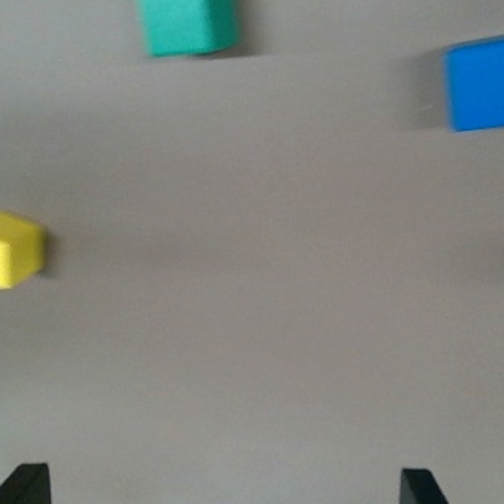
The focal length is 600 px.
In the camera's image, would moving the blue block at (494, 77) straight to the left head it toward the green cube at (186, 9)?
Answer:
Yes.
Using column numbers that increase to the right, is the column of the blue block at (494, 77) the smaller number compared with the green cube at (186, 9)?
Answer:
No.
